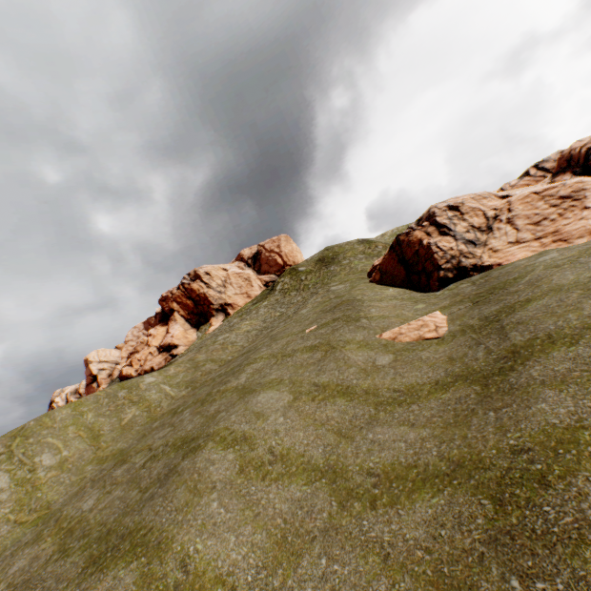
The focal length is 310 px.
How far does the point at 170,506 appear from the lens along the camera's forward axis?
26.1 ft

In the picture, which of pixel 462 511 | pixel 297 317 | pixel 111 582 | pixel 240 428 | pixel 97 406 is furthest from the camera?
pixel 297 317

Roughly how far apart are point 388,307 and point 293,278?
26.1 meters

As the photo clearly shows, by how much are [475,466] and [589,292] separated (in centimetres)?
648

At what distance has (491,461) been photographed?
5446mm

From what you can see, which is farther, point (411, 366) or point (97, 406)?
point (97, 406)

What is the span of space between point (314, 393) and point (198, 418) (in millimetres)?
5664

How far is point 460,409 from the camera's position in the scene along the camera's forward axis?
23.9 feet

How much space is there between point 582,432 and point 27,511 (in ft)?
63.3

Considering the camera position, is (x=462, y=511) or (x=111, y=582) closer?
(x=462, y=511)

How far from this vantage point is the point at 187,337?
146 feet

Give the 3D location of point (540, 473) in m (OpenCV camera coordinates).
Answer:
(3.72, 2.70, 4.65)

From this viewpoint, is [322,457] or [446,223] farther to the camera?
[446,223]

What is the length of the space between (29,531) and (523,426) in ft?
55.9

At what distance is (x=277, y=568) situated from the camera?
5633 mm

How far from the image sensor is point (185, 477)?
8848mm

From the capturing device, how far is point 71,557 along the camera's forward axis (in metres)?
8.50

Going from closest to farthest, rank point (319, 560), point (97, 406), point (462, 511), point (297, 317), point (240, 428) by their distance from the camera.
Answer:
1. point (462, 511)
2. point (319, 560)
3. point (240, 428)
4. point (97, 406)
5. point (297, 317)

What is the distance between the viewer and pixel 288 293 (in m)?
40.5

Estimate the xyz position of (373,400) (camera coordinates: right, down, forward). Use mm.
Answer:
(2477, 3384, 9782)

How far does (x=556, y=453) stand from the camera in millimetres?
4760

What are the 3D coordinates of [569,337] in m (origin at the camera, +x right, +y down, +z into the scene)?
(6.32, 0.99, 7.07)

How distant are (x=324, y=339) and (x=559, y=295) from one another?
9.54 meters
